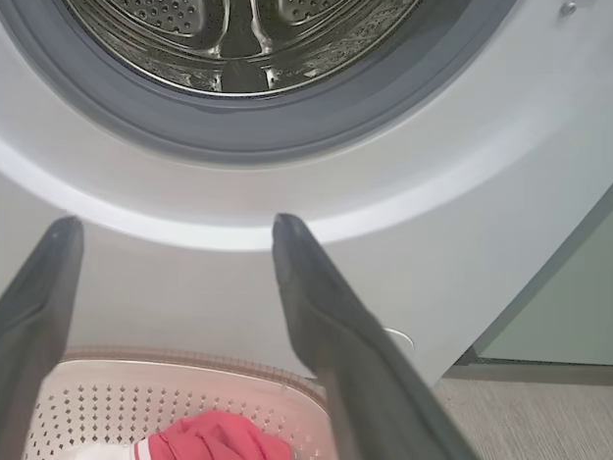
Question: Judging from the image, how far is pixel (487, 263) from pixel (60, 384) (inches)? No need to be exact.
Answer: Approximately 16 in

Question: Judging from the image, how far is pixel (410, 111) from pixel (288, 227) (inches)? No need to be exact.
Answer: Approximately 12 in

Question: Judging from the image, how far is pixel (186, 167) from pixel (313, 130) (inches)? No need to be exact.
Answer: Approximately 4 in

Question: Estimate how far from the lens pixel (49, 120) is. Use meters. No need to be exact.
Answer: Approximately 0.33 m

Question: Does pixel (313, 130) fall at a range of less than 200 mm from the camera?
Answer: No

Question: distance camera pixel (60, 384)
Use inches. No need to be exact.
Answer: Approximately 16 in

